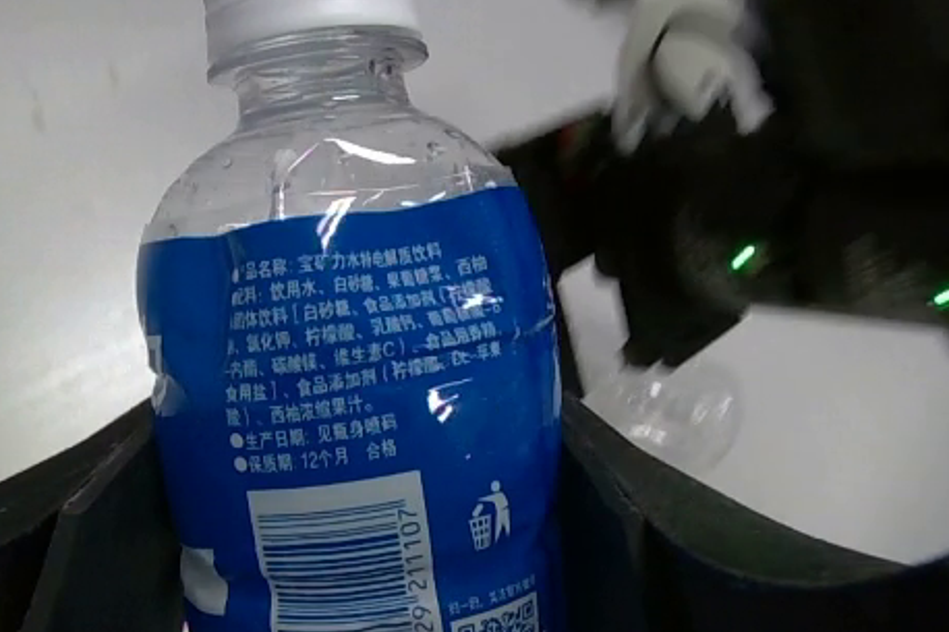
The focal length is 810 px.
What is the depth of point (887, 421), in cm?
52.4
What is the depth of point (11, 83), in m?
0.398
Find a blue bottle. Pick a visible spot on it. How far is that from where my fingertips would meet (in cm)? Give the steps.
Where the fingertips would meet: pixel (369, 398), depth ~ 14.9 cm
Blue bottle: pixel (351, 340), depth ~ 9.2 cm
Ahead = object depth - fingertip depth = 9.2 - 14.9 = -5.7 cm
Right of the fingertips ~ 0.0 cm
Down from the fingertips ~ -1.3 cm
Distance = sqrt(ahead**2 + right**2 + down**2) = sqrt((-5.7)**2 + 0.0**2 + (-1.3)**2) = 5.8 cm
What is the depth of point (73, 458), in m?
0.104
